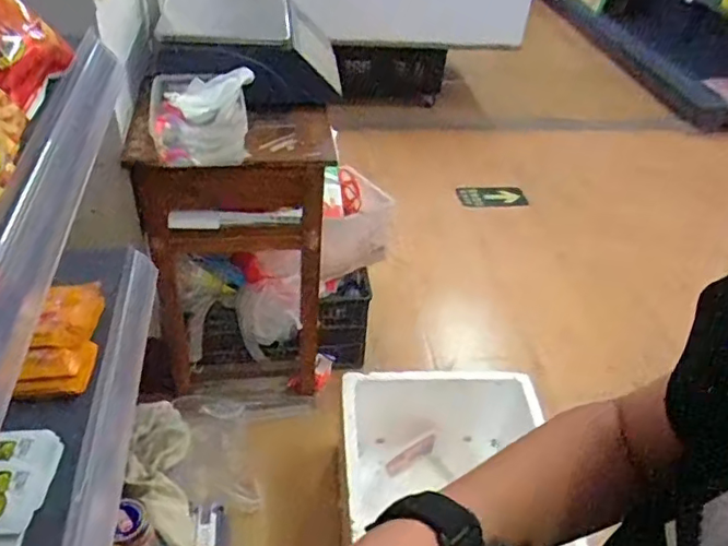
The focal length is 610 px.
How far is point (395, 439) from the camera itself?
1638 millimetres

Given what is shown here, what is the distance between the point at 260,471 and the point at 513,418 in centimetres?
74.8

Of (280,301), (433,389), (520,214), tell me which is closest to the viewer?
(280,301)

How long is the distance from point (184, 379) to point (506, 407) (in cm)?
89.8

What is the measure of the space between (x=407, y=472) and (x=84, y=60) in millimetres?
1284

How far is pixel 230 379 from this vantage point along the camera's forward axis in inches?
64.86

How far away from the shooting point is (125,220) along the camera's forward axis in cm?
125.4

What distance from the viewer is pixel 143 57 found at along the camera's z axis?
1.228 m

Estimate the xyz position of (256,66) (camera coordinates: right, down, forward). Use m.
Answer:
(-0.229, -0.440, 1.301)

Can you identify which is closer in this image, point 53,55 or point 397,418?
point 53,55

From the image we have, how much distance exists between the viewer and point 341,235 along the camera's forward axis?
1.618 m

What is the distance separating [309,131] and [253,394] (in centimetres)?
77.8

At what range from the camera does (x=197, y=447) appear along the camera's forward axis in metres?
1.436

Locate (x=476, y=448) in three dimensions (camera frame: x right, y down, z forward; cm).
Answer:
(31.7, 49.6, 173.3)

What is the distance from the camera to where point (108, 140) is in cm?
115.0

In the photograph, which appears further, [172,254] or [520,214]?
[520,214]

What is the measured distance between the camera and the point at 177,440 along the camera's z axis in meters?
0.988

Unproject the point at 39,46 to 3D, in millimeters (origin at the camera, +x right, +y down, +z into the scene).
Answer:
(-272, -190, 513)

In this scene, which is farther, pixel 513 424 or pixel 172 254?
pixel 513 424

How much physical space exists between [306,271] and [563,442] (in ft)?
3.798

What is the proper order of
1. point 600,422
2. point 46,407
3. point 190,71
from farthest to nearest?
point 190,71 > point 46,407 > point 600,422

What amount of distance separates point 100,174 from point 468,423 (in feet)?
3.739

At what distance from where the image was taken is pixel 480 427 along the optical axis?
1.732m
